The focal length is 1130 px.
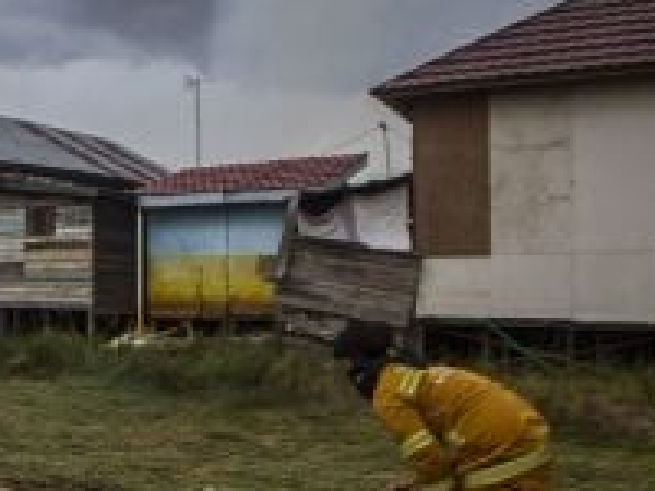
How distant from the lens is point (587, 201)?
47.2 ft

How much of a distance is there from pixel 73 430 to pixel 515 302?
6552 mm

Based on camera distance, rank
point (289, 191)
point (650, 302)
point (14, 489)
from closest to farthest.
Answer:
point (14, 489), point (650, 302), point (289, 191)

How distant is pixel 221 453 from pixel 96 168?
14.2 meters

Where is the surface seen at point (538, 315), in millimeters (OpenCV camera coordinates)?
(2380, 803, 14610)

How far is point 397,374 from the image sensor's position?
4.70 m

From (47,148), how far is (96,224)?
380cm

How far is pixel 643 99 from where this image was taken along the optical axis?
14.2 m

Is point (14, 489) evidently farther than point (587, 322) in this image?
No

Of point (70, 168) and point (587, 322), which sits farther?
point (70, 168)

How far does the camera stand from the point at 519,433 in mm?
4613

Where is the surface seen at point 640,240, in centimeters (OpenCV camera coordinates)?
(340, -10, 1418)

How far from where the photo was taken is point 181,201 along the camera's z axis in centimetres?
1886

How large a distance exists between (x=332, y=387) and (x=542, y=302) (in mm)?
3286

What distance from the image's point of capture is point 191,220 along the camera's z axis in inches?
746

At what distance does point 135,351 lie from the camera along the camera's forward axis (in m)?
15.1

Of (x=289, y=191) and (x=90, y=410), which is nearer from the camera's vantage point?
(x=90, y=410)

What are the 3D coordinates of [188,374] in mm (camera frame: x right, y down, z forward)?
(-1667, 1538, 13537)

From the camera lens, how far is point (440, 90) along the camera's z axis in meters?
14.8

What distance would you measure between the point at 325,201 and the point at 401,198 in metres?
1.12

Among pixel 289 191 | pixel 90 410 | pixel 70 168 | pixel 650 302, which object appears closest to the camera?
pixel 90 410

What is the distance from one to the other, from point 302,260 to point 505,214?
2553 mm

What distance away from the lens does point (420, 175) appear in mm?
15246
